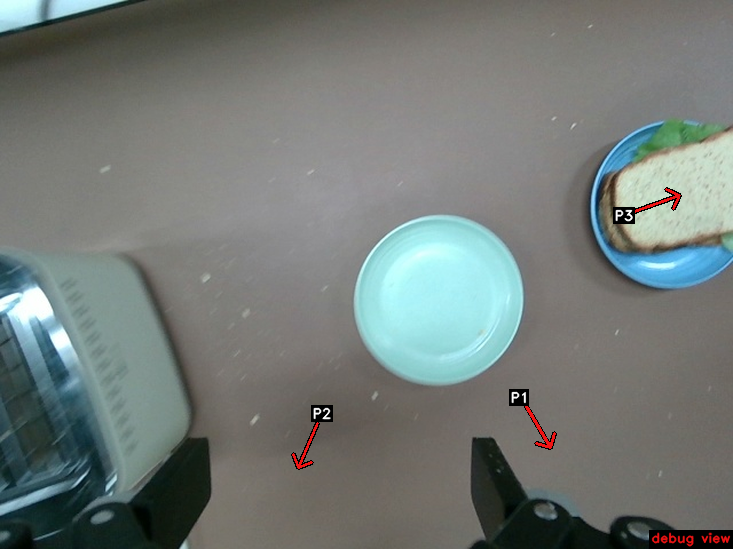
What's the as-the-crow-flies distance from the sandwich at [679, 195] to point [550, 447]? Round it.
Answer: approx. 34 cm
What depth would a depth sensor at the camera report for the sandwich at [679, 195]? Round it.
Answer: approx. 50 cm
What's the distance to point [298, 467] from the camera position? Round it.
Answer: approx. 55 cm
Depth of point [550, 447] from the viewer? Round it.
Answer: approx. 55 cm
